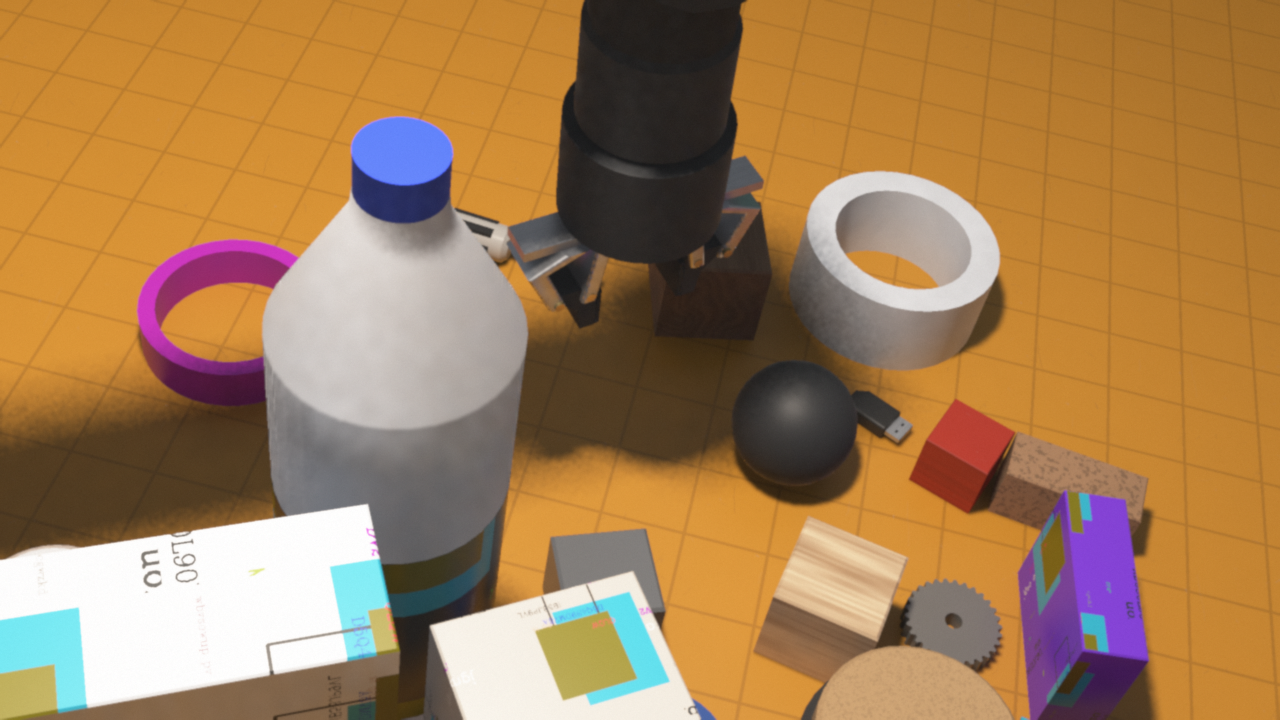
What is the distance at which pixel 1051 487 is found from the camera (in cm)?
78.7

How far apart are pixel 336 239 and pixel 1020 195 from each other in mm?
590

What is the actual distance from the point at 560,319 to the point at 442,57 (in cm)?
22.6

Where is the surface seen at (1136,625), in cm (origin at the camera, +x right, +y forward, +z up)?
(21.6, 69.3, -11.6)

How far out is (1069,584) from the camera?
71.1 cm

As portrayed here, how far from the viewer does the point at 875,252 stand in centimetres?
92.9

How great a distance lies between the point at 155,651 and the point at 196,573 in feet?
0.09

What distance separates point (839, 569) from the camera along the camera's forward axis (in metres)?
0.72

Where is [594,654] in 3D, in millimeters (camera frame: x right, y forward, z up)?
(-15, 509, -94)

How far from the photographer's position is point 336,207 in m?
0.89

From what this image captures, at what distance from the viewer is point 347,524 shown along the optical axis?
50.3 cm

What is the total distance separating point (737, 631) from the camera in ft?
2.45

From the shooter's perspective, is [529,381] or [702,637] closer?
[702,637]

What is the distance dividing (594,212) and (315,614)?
0.23 metres

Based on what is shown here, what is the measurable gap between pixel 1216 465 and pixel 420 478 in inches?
19.86

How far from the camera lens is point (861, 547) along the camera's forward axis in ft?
2.38

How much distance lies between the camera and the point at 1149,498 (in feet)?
2.74

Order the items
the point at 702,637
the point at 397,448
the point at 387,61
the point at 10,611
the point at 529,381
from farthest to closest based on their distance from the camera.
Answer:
the point at 387,61
the point at 529,381
the point at 702,637
the point at 397,448
the point at 10,611

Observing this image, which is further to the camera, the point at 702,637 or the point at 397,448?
the point at 702,637

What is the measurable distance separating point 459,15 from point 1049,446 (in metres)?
0.47

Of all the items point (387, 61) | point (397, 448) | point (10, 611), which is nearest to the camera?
point (10, 611)

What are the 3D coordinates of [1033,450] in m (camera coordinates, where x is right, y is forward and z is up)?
(0.198, 0.801, -0.046)
